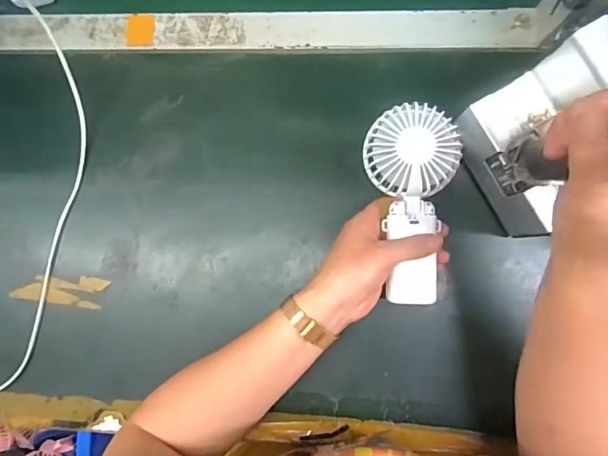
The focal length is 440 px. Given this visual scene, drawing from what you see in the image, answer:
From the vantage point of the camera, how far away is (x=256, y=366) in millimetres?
385

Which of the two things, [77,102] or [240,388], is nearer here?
[240,388]

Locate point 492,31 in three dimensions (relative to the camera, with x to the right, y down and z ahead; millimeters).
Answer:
(186, -195, 448)

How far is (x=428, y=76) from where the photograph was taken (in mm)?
460

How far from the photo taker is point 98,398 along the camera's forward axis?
17.76 inches

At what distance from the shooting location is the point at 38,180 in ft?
1.614

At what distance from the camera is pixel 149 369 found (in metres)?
0.451

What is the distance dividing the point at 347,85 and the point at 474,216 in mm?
185

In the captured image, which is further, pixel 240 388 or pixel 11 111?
pixel 11 111

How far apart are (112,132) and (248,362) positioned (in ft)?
0.922

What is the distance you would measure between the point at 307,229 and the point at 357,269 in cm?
10.1

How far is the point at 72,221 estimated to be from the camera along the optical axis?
464mm

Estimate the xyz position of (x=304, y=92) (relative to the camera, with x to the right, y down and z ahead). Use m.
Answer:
(0.000, -0.141, 0.464)

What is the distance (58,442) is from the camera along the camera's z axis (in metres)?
0.721

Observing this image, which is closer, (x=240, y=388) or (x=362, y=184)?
(x=240, y=388)

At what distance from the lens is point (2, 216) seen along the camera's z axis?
478mm

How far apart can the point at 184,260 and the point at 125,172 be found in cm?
11.4

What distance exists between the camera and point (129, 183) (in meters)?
0.462

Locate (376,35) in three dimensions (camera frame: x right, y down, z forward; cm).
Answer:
(7.4, -19.8, 45.9)

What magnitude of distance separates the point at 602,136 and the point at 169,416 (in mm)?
372

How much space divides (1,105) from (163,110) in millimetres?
184
